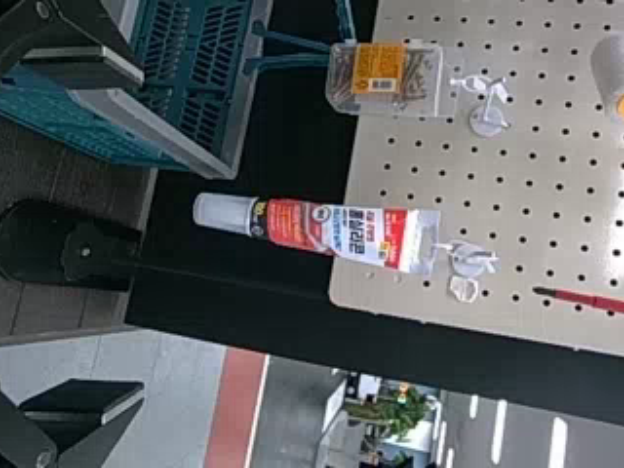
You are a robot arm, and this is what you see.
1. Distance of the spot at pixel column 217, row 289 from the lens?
About 52.7 centimetres.
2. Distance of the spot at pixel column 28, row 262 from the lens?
About 41.2 centimetres.
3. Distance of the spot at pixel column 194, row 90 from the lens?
About 49.3 centimetres.
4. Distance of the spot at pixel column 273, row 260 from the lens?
About 50.8 centimetres.
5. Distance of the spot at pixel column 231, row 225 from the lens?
About 37.6 centimetres.
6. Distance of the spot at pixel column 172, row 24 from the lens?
About 50.7 centimetres.
